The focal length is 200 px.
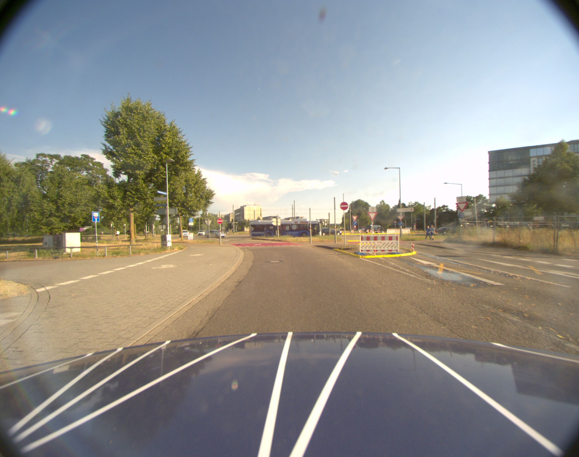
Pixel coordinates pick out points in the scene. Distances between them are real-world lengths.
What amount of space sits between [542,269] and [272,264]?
35.1 feet

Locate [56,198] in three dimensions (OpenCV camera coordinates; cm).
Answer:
(-2804, -386, 2434)

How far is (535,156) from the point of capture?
6988cm

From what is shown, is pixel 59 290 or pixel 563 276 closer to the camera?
pixel 59 290

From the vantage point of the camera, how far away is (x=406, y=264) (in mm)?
9256

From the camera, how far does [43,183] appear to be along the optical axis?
95.6 ft

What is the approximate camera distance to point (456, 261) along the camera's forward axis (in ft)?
32.4

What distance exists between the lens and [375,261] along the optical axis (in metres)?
10.2

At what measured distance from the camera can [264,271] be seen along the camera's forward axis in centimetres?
792

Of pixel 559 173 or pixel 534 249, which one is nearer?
pixel 534 249

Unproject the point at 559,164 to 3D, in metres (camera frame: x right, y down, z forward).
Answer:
(41.50, -10.17, 31.33)

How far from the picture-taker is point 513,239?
12799 mm

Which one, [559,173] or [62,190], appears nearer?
[62,190]

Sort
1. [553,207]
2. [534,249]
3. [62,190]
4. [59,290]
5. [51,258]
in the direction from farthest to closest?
[553,207], [62,190], [51,258], [534,249], [59,290]

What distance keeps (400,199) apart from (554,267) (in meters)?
79.3

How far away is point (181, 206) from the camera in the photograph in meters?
24.7

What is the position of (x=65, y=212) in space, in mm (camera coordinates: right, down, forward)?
(-26988, -2123, 24386)

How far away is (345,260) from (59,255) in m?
17.3

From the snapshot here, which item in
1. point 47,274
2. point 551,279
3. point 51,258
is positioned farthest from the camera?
point 51,258

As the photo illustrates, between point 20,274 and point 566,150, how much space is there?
203ft

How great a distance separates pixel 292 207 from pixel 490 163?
7528cm

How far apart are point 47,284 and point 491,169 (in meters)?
108

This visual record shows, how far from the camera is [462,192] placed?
126 feet
